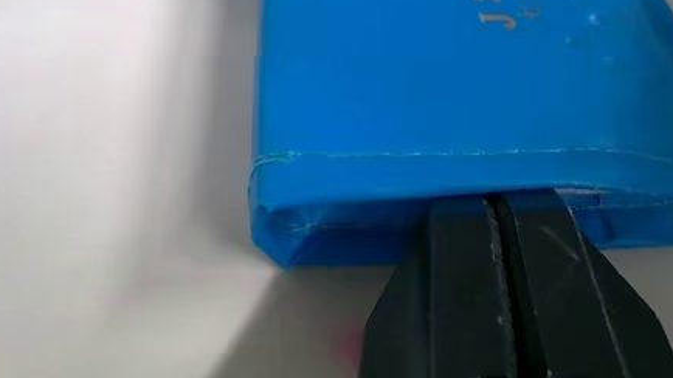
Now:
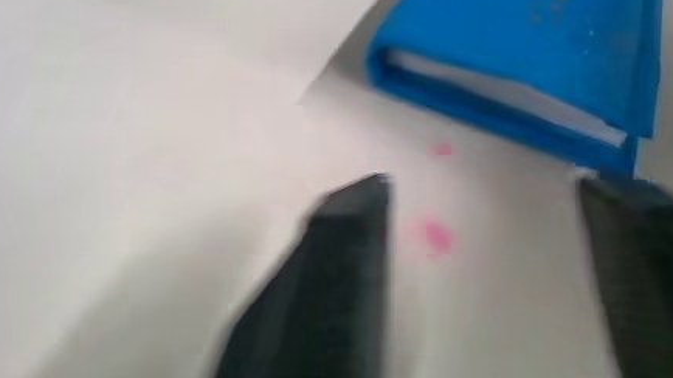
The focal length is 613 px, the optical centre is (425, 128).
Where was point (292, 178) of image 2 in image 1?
[121, 246]
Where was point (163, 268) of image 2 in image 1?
out of view
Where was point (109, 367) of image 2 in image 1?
out of view
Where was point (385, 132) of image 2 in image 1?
hidden
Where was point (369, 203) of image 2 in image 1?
on the gripper
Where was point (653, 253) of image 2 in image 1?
on the gripper
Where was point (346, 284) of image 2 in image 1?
on the gripper
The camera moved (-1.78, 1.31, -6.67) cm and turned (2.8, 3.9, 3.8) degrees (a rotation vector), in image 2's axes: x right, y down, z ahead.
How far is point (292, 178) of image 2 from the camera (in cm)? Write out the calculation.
Match in image 1: (121, 246)
Lens distortion: small
Corrected for the turn = (121, 246) rotated by (-2.8, -3.9, -3.8) degrees = (73, 305)
Shift in x = 73 − 292 = -219 px
Pixels from centre = 73 − 425 = -352 px
Depth = (focal length × move right − pixels from centre × move ahead) ÷ shift = (613 × (-1.78) − (-352) × (-6.67)) ÷ (-219) = (-1091.14 − 2347.84) ÷ (-219) = -3438.98 ÷ (-219) = 15.7 cm
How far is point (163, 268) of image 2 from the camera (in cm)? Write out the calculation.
Match in image 1: out of view, so can't triangulate
Depth ≈ 13.0 cm
